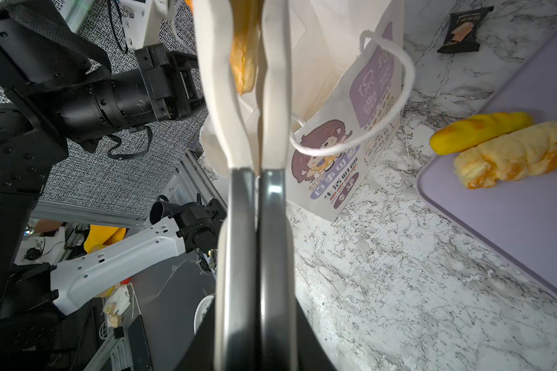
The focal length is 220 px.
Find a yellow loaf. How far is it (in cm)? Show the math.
Location: (481, 132)
Opposite edges: (475, 115), (485, 141)
Size in the image = √((485 − 475)² + (141 − 115)²) = 28 px
True size ≈ 3.5 cm
Distance from the camera = focal length × true size / size in the image = 220 × 3.5 / 28 = 27.5 cm
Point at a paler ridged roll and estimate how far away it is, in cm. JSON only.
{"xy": [515, 156], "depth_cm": 26.6}
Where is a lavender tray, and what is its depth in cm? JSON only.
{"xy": [510, 236], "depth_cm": 28.9}
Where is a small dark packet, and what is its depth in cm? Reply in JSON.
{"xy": [461, 29], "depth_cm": 36.7}
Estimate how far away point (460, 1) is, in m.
0.40
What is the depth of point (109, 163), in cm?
61.6
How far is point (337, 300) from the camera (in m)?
0.38
